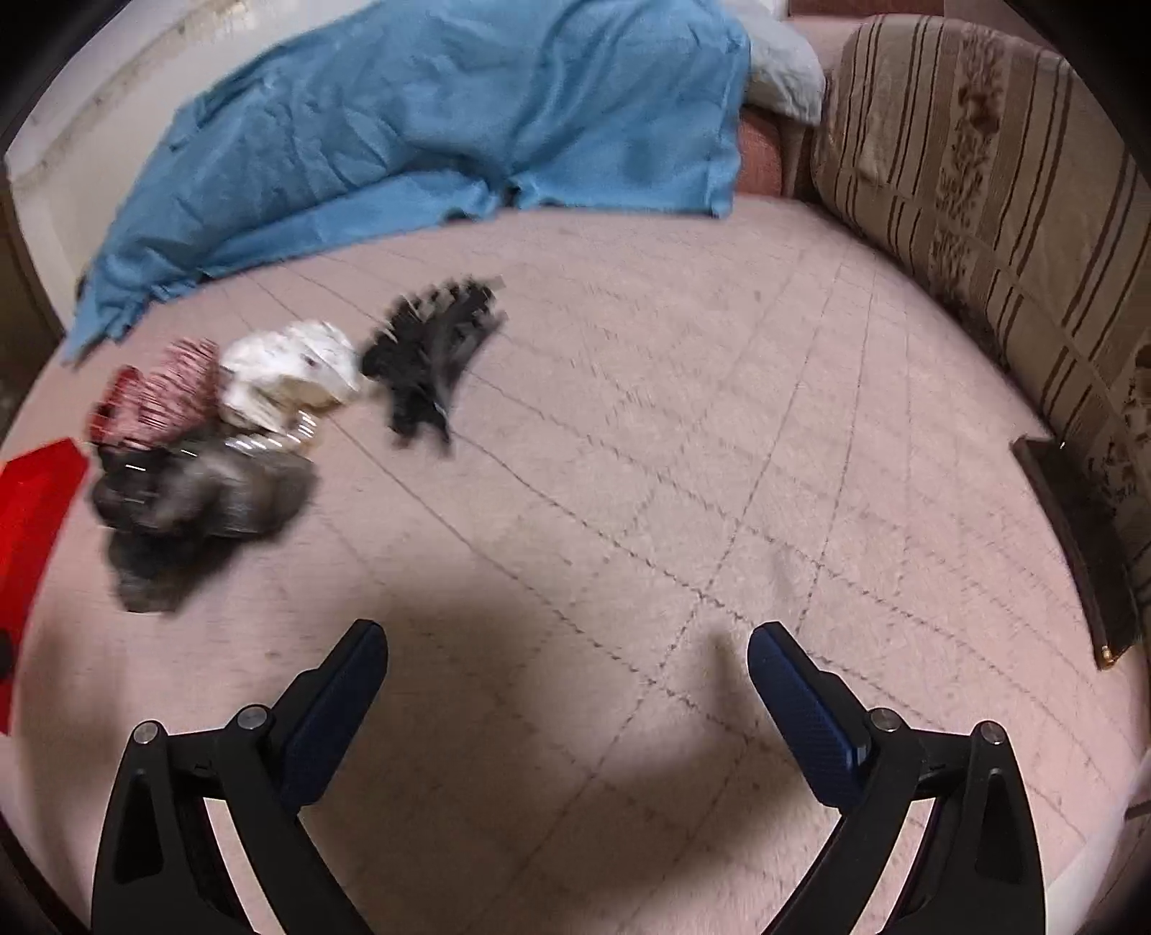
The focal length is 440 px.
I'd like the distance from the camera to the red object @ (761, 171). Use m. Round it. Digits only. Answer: 0.41
